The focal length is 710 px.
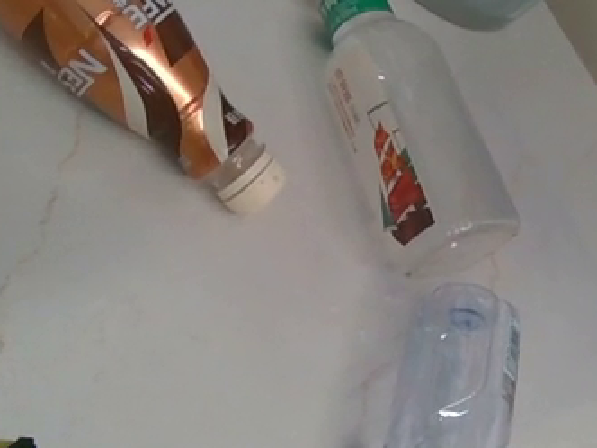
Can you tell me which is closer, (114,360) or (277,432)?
(114,360)

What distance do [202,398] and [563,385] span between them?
0.238m

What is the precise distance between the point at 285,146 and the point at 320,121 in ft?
0.117

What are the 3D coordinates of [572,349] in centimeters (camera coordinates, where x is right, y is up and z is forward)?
(17.7, -8.1, 44.1)

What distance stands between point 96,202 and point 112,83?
0.167ft

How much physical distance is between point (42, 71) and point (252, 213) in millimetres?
114

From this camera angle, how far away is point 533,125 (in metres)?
0.532

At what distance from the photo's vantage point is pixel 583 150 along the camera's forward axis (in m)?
0.558

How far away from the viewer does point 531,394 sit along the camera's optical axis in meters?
0.402

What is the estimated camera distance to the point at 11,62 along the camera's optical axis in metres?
0.319

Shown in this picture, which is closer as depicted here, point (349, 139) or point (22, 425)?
point (22, 425)

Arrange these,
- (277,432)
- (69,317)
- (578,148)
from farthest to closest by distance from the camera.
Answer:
(578,148), (277,432), (69,317)

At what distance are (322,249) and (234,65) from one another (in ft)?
0.367

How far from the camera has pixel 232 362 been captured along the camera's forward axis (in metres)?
0.312

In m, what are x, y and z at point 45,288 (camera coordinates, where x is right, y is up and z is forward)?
(-0.096, -0.025, 0.284)

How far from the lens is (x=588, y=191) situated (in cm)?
53.6

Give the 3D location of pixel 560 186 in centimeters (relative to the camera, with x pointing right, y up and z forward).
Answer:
(19.8, 2.8, 51.6)

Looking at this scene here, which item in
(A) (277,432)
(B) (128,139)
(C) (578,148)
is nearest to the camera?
(A) (277,432)

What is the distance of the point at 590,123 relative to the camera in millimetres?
584

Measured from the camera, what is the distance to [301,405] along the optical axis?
32.1 cm

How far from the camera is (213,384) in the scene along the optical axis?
0.303 metres

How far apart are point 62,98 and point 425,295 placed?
0.196 metres
